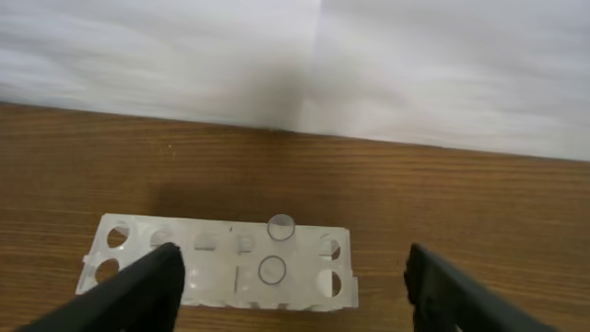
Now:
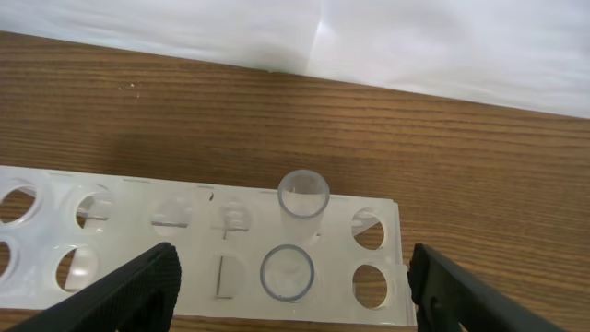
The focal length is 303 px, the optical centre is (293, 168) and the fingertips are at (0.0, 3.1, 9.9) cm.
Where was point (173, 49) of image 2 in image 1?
[200, 116]
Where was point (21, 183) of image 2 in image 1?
[118, 224]
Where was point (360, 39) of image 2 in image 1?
[335, 108]
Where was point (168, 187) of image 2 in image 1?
[203, 224]
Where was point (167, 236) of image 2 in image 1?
[202, 255]
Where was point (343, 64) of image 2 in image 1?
[325, 123]
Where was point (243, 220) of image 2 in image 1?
[250, 244]
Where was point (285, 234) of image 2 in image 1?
[274, 251]
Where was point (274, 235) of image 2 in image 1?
[268, 252]
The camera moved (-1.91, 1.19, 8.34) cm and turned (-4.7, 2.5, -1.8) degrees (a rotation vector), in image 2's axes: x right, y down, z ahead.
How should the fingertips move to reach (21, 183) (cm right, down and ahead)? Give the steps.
Match in image 1: (118, 224)
Lens distortion: small
With the camera's turn undone = (118, 224) rotated by (4.7, -2.5, 1.8) degrees = (101, 194)
Disparity in x = 101 - 21 = 80 px
Pixels from centre = 101 - 293 = -192 px
Depth = (focal length · move right - pixels from centre · move ahead) / disparity = (303 · (-1.91) - (-192) · 8.34) / 80 = (-578.73 - (-1601.28)) / 80 = 1022.55 / 80 = 12.8 cm
Right of the camera = (x - centre x) · depth / focal length = (21 - 293) · 12.8 / 303 = -11.5 cm
Down from the camera = (y - centre y) · depth / focal length = (183 - 168) · 12.8 / 303 = 0.6 cm
Offset = (right, down, depth) - fingertips = (-11.5, 0.6, 12.8) - (0.0, 3.1, 9.9) = (-11.5, -2.5, 2.9) cm
If I closed now, would that point be between the fingertips? no
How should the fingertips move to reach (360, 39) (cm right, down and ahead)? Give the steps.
Match in image 1: (335, 108)
Lens distortion: small
With the camera's turn undone = (335, 108) rotated by (4.7, -2.5, 1.8) degrees = (325, 83)
Disparity in y = 83 - 39 = 44 px
Pixels from centre = 83 - 168 = -85 px
Depth = (focal length · move down - pixels from centre · move ahead) / disparity = (303 · 1.19 - (-85) · 8.34) / 44 = (360.57 - (-708.9)) / 44 = 1069.47 / 44 = 24.3 cm
Right of the camera ≈ 5.4 cm
Down from the camera ≈ -10.5 cm
Offset = (right, down, depth) - fingertips = (5.4, -10.5, 24.3) - (0.0, 3.1, 9.9) = (5.4, -13.6, 14.4) cm
If I closed now, would that point be between the fingertips? no
